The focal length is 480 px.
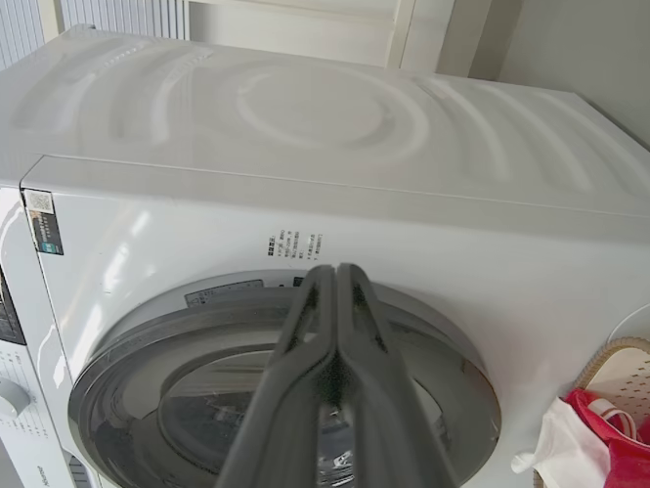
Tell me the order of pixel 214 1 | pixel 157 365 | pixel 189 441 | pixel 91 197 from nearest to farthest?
pixel 91 197 → pixel 157 365 → pixel 189 441 → pixel 214 1

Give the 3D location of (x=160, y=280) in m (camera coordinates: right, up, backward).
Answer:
(-0.159, -0.034, -0.467)

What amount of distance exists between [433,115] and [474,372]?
1.044ft

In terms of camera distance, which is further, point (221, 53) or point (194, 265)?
point (221, 53)

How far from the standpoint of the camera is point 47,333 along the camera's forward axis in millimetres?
512

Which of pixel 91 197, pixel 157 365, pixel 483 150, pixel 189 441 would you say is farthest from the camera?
pixel 189 441

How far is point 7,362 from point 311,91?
0.488 m

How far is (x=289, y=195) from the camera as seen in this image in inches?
17.03

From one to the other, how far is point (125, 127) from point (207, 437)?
432 mm

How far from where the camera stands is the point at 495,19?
1.016 metres

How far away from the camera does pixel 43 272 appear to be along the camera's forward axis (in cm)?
45.9

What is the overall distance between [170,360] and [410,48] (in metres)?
1.073

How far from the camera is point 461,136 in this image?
1.890 ft

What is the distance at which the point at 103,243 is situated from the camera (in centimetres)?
43.7

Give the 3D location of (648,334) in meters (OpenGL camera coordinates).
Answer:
(0.341, -0.095, -0.515)

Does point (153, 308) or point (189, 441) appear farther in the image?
point (189, 441)

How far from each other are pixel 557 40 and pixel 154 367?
872 millimetres

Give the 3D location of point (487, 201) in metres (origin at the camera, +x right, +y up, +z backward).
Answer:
(0.156, 0.041, -0.463)

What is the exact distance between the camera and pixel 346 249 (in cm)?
44.1

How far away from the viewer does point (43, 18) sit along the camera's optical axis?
110.8 cm

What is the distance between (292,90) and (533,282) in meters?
0.379

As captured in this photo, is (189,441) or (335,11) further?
(335,11)

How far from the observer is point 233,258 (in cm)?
44.9
